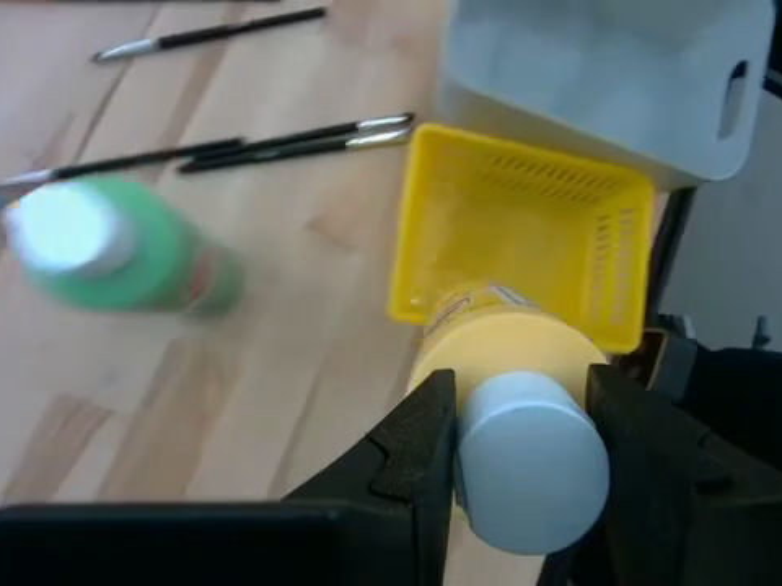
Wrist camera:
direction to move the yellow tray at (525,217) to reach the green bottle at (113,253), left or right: left
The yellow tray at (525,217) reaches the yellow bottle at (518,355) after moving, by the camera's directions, 2.9 cm to the left, 6.8 cm down and 25.0 cm back.
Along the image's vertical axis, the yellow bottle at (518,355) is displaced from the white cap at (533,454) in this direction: up.
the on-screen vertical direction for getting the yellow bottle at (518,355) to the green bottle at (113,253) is up
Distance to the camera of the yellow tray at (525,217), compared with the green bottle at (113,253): farther.
